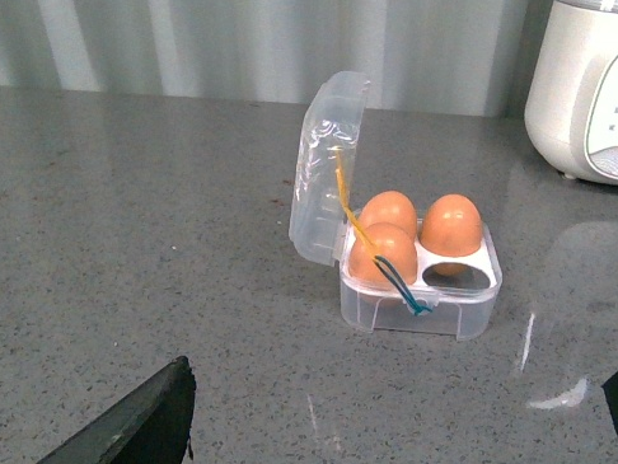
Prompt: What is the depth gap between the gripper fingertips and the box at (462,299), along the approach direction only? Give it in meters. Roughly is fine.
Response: 0.17 meters

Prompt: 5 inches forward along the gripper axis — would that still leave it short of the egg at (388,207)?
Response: yes

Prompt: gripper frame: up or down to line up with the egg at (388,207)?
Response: down

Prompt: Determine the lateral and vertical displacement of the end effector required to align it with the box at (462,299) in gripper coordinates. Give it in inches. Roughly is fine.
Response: 2 inches to the right and 4 inches down

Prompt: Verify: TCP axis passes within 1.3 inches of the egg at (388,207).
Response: no

